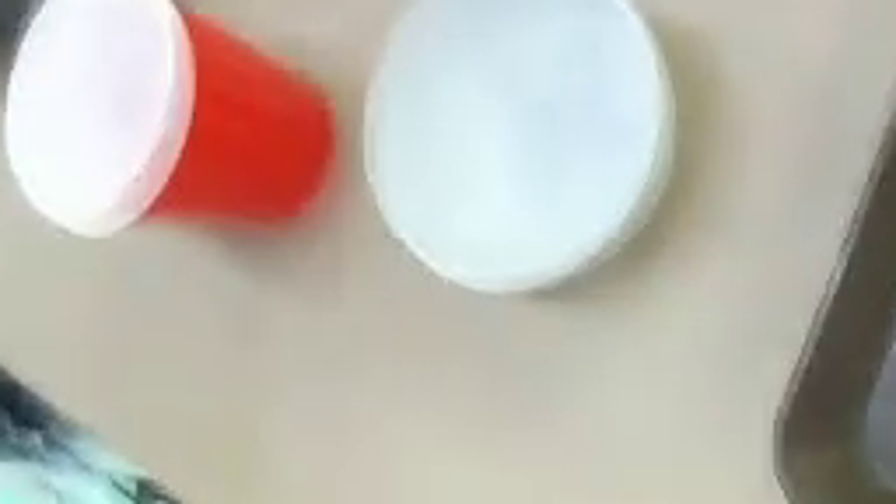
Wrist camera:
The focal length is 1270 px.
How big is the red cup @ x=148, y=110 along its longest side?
Roughly 13 cm at its longest.

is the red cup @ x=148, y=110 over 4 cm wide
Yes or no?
yes

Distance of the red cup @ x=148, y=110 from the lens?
44 cm or so.

